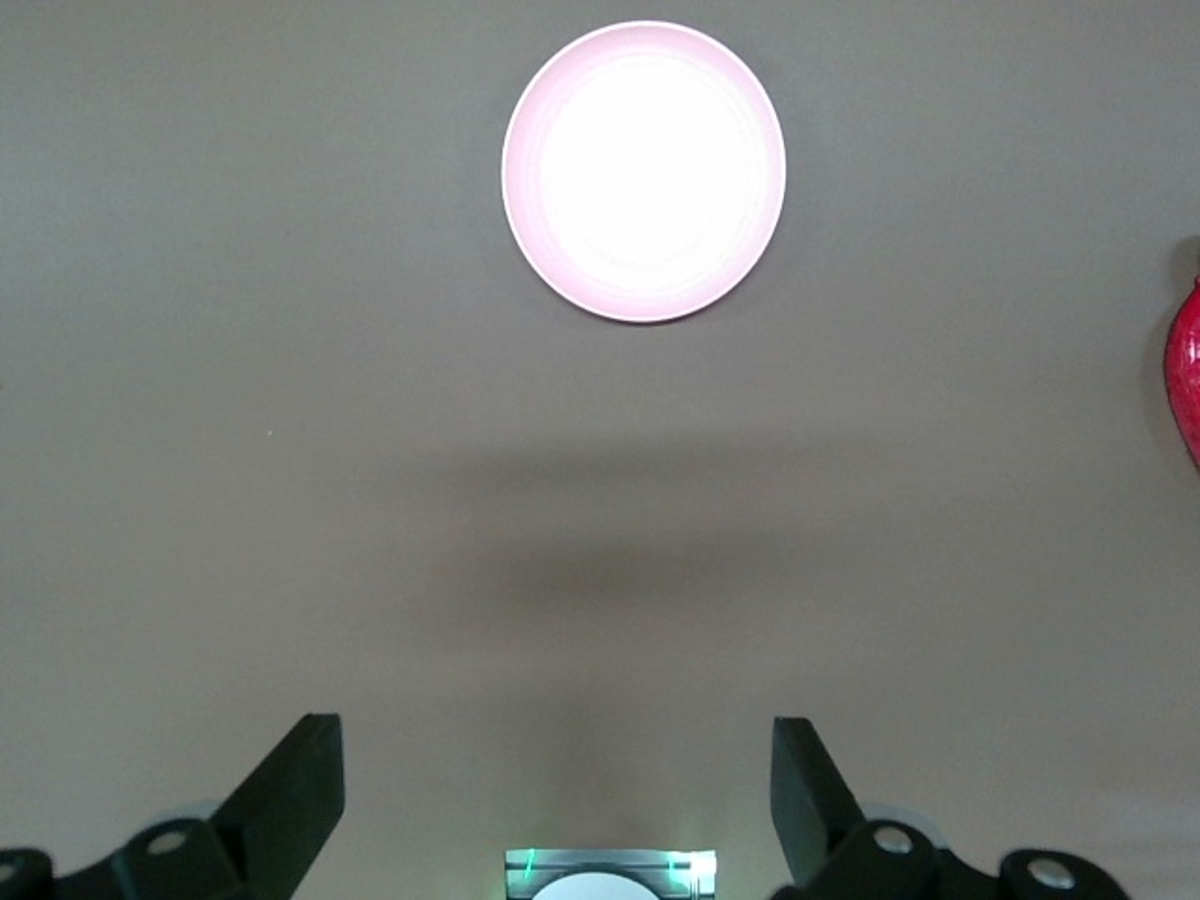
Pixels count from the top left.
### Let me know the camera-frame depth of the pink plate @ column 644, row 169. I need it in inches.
20.4 inches.

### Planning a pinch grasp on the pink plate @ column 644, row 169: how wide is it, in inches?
7.8 inches.

